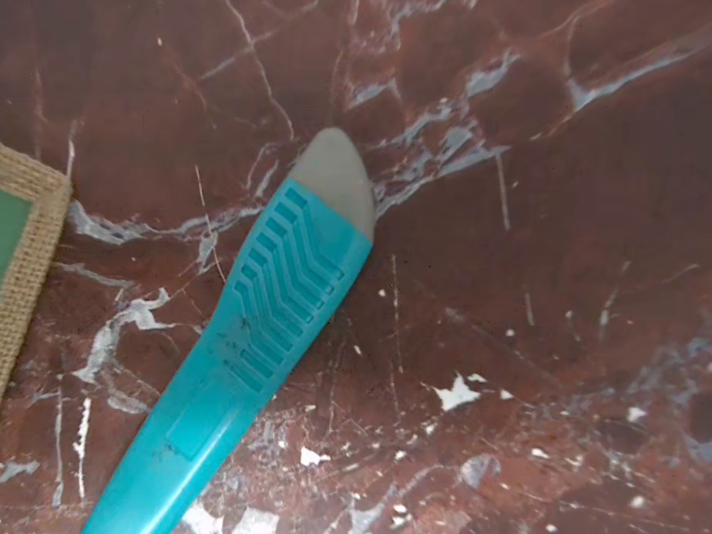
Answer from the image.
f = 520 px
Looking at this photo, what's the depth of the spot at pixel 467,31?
18 cm.
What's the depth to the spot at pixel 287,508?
16 cm.
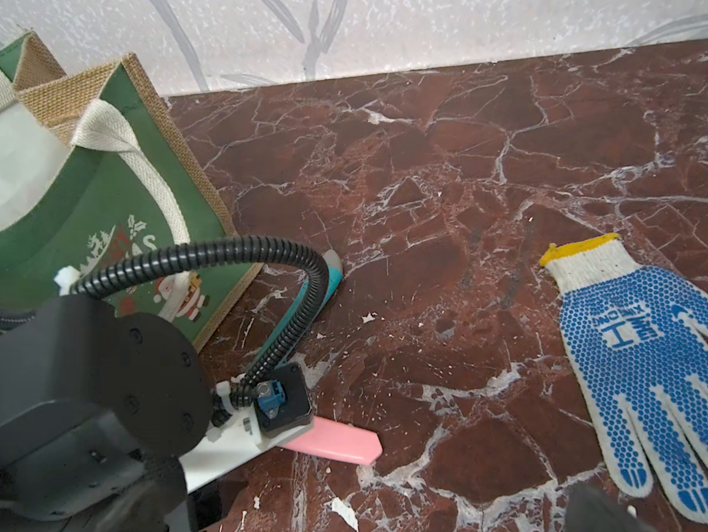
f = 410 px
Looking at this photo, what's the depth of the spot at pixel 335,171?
53 cm.
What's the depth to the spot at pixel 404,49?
63 cm.
